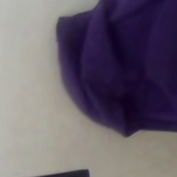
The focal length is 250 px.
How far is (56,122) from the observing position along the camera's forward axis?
10.68 inches

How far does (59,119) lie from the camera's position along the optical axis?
274 mm

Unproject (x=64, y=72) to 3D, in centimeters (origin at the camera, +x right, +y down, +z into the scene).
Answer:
(-3.0, -2.0, 29.7)

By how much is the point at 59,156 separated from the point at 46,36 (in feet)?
0.517

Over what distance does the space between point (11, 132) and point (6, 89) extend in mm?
50

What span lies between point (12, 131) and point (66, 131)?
60mm

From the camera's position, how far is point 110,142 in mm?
276

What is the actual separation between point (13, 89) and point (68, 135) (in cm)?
8.3

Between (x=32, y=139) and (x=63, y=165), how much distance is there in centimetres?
4.2

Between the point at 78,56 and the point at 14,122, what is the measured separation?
104 mm

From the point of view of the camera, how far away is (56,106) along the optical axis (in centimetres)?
28.0

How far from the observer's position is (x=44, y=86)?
0.289 metres

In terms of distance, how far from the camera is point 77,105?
0.943ft

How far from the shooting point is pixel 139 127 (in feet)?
0.931

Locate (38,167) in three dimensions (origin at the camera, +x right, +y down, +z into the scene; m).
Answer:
(-0.055, 0.078, 0.242)

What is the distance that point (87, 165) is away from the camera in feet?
0.839

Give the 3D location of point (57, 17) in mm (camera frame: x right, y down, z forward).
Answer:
(-48, -101, 346)

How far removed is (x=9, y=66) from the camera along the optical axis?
289 mm
